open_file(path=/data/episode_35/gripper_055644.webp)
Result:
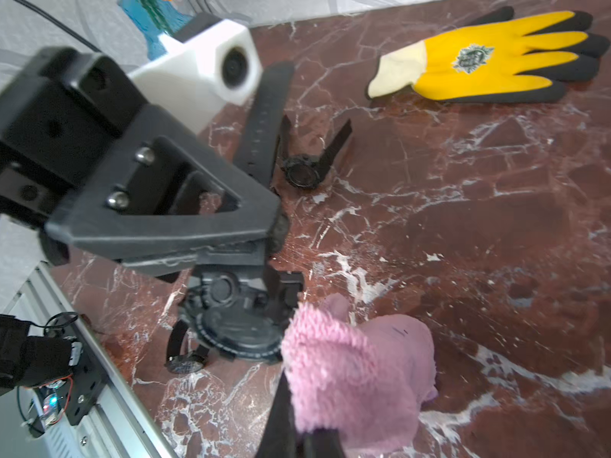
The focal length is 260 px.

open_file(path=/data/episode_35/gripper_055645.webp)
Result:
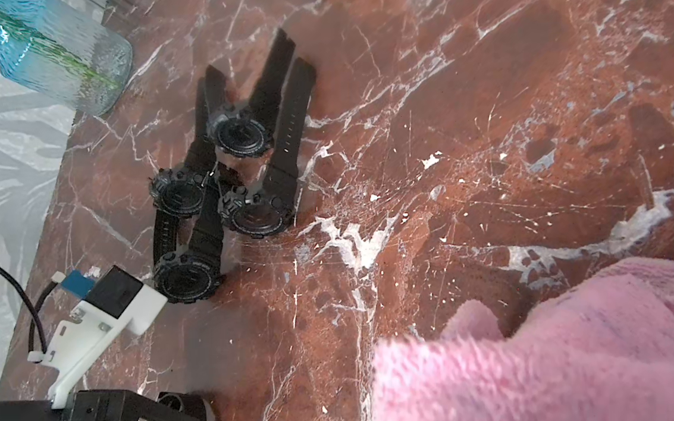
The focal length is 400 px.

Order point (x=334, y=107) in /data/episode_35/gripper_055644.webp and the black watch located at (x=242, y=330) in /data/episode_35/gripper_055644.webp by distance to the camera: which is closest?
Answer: black watch located at (x=242, y=330) in /data/episode_35/gripper_055644.webp
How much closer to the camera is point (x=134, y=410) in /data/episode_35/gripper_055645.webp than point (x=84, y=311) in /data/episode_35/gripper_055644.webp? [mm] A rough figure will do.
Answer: 152
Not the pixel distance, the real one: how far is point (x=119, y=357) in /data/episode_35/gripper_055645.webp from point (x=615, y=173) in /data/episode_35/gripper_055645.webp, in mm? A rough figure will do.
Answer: 500
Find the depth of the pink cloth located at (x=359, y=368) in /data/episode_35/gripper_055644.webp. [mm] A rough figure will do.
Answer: 80
